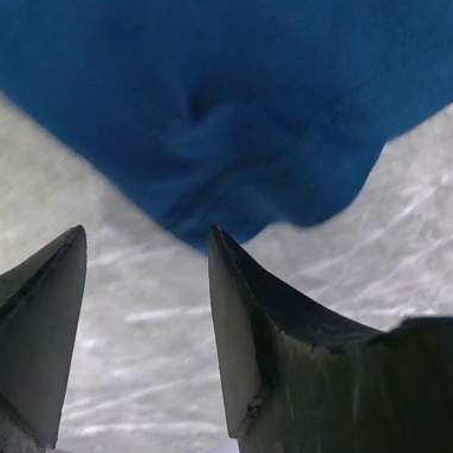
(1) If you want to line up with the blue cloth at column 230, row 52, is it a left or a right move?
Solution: right
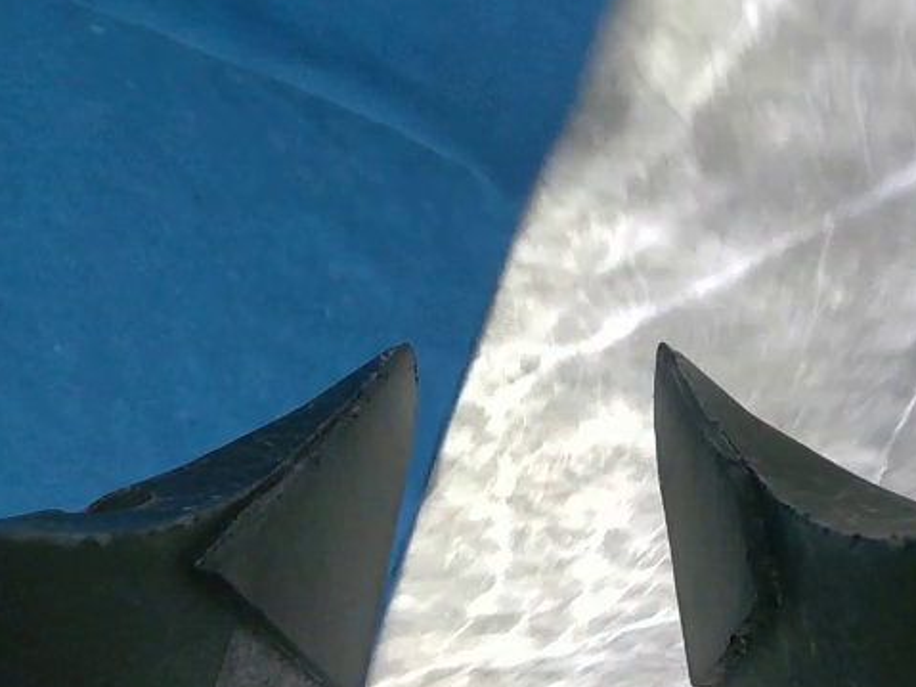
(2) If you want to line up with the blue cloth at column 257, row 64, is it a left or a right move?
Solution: left
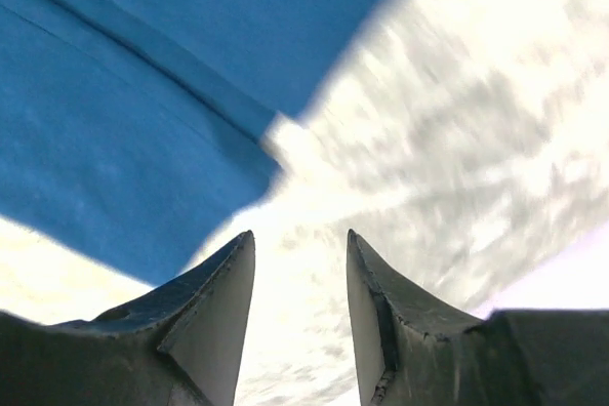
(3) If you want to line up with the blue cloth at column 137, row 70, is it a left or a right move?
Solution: left
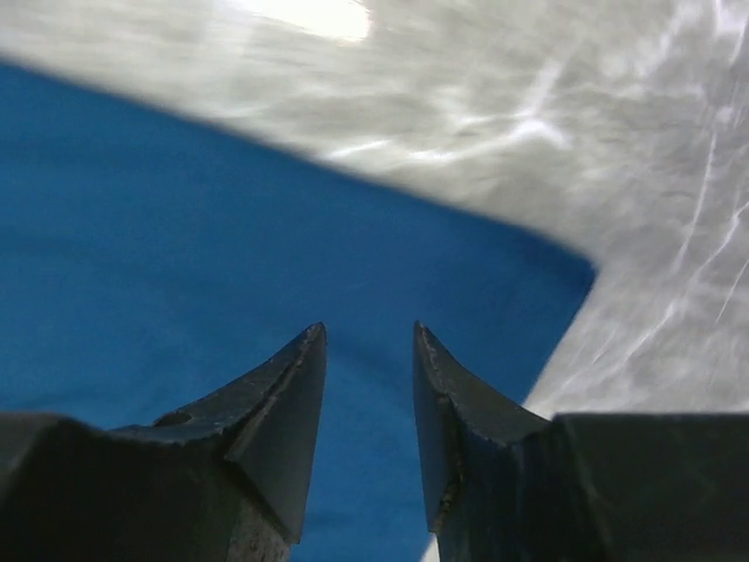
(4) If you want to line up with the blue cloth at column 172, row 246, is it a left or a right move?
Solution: left
